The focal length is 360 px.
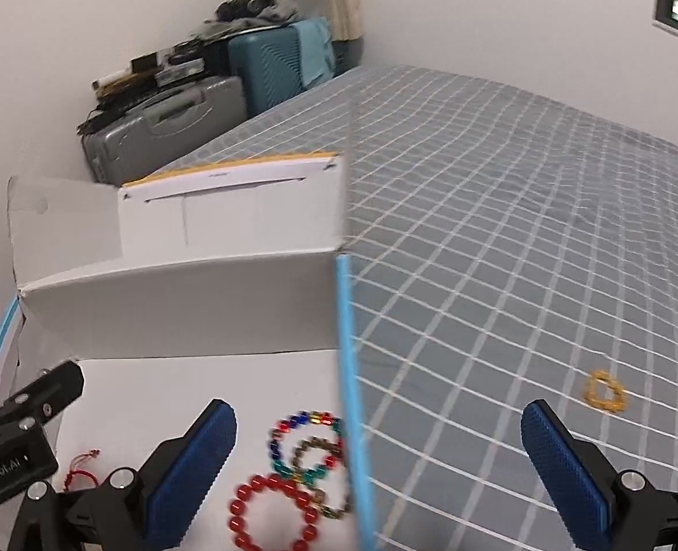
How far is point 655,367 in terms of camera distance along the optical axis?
0.891ft

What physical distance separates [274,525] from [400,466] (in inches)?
4.31

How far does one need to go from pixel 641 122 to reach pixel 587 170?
41.3 centimetres

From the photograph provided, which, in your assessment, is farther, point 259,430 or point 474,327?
point 474,327

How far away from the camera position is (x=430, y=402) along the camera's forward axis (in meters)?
0.28

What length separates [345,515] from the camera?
21.7 cm

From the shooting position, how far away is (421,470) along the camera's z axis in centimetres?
23.9

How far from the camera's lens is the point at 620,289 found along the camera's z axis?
0.37 meters

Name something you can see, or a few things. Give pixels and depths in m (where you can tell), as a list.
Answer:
- yellow bracelet (606, 391)
- bed (546, 220): 0.496 m

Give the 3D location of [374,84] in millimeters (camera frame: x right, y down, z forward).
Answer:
(94, -589, 978)

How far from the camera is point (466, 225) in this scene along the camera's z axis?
0.48 meters

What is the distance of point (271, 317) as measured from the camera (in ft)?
0.95

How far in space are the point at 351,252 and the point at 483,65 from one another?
92.1 centimetres

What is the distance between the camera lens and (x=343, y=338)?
7.73 inches

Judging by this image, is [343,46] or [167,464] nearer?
[167,464]

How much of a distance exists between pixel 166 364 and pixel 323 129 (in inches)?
25.53

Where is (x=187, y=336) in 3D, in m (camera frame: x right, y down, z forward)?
(-0.143, 0.054, 0.306)

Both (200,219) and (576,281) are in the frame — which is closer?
(576,281)
